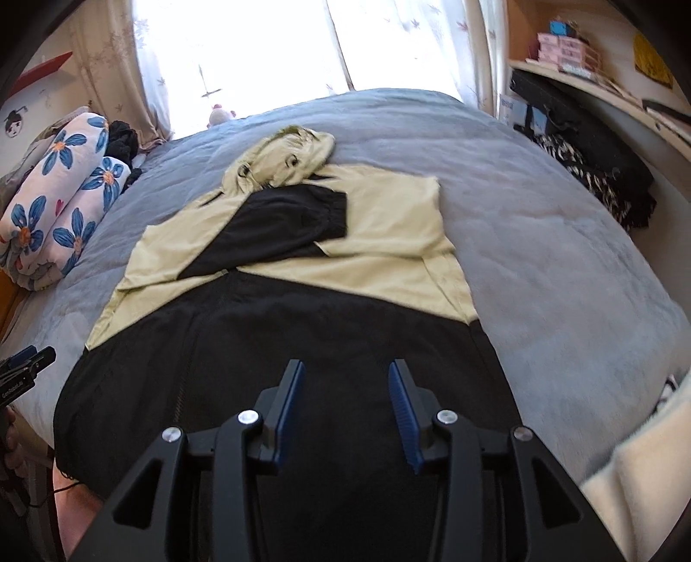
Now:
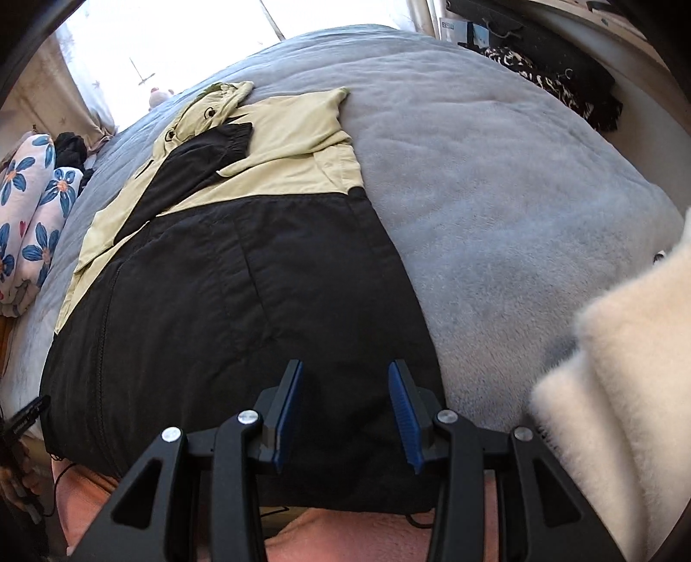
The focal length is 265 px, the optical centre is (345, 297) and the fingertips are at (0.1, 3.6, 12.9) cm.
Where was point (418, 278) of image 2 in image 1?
[524, 414]
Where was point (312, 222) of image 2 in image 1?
[442, 349]
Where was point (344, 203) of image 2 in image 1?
[468, 335]
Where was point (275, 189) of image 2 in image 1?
[396, 296]
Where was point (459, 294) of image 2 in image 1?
[549, 427]
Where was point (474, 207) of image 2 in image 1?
[555, 347]
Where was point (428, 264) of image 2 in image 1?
[529, 401]
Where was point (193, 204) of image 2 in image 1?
[295, 278]
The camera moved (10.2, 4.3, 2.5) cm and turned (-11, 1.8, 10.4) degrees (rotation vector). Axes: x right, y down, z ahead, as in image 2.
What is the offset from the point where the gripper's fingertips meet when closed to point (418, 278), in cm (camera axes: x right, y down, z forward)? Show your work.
In image 1: (524, 414)
Lens distortion: too large to triangulate
Depth by eye ~ 15.3 cm
Right of the camera = (x - centre x) * depth / focal length = (418 - 345) * 15.3 / 265 = 4.2 cm
Down from the camera = (y - centre y) * depth / focal length = (278 - 297) * 15.3 / 265 = -1.1 cm
Offset = (right, down, depth) - fingertips = (4.2, -1.1, 15.3) - (0.1, 3.6, 12.9) = (4.1, -4.7, 2.4) cm
Between the fingers? no
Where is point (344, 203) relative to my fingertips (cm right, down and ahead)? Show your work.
In image 1: (468, 335)
Lens distortion: too large to triangulate
Depth by eye ~ 19.4 cm
Right of the camera ~ -0.1 cm
Down from the camera ~ -7.2 cm
Offset = (right, down, depth) - fingertips = (-0.1, -7.2, 19.4) - (0.1, 3.6, 12.9) = (-0.2, -10.8, 6.5) cm
Between the fingers? no
